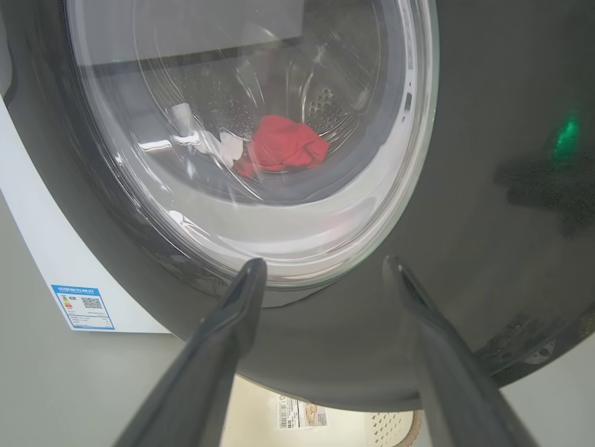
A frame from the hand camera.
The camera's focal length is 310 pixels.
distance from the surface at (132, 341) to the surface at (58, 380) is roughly 0.112 m
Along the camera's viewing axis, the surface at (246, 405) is 0.489 m out.
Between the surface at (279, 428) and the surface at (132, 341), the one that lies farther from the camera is the surface at (132, 341).
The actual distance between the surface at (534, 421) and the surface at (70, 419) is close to 0.772 m.
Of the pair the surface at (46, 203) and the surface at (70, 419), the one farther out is the surface at (70, 419).
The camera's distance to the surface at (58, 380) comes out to 0.488 m.
